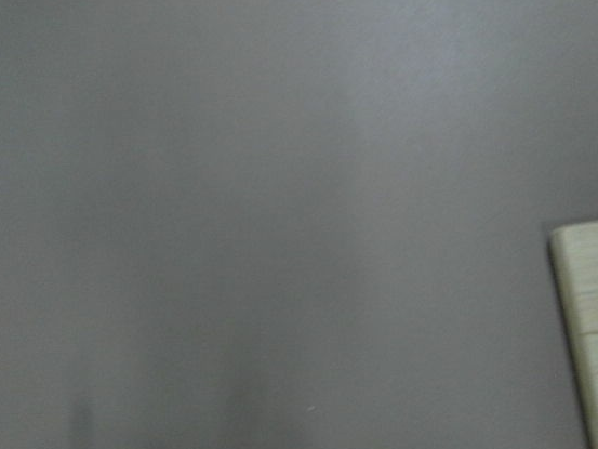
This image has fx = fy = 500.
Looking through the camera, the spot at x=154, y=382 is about 33.6 centimetres away.
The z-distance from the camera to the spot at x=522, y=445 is 30.8 centimetres.
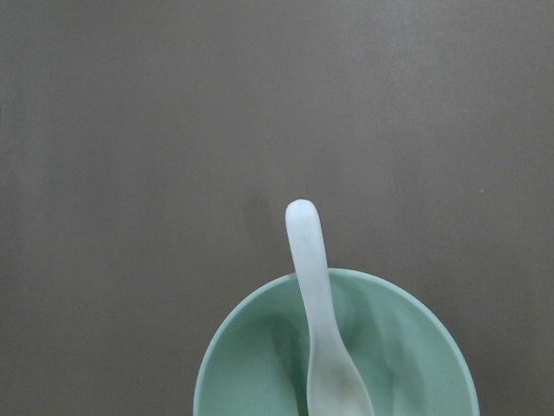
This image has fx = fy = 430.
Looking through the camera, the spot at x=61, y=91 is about 33.3 centimetres away.
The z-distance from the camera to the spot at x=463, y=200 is 28.1 centimetres.
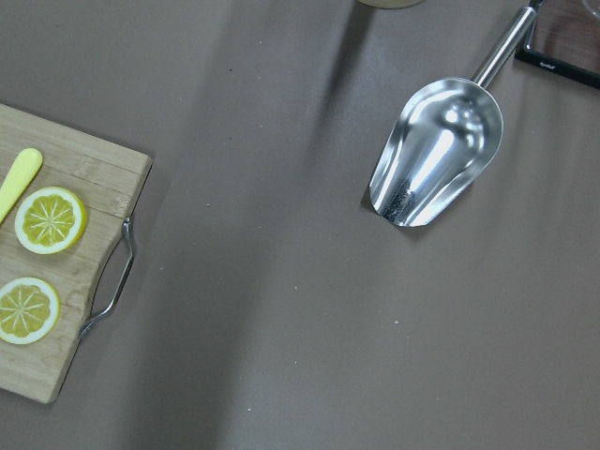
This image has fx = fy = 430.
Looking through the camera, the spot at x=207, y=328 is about 40.9 centimetres away.
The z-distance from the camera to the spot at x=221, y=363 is 40.5 centimetres.
